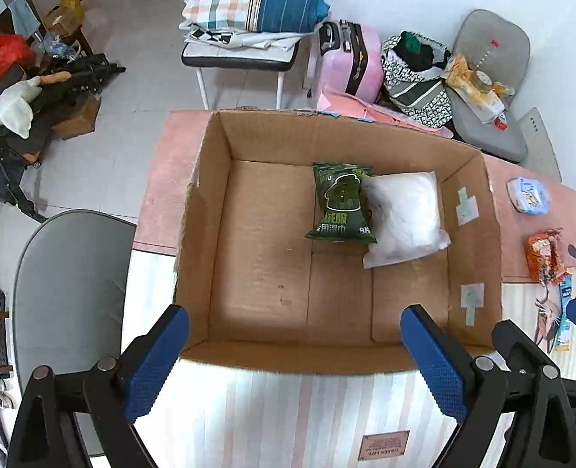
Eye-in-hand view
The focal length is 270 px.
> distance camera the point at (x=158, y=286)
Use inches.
12.8 inches
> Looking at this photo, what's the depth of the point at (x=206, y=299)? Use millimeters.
296 millimeters
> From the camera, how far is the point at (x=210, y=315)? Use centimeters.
31.0 centimeters
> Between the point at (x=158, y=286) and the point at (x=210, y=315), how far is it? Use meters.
0.084 meters
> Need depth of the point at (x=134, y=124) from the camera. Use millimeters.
1200 millimeters
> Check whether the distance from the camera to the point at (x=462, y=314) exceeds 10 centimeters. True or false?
True
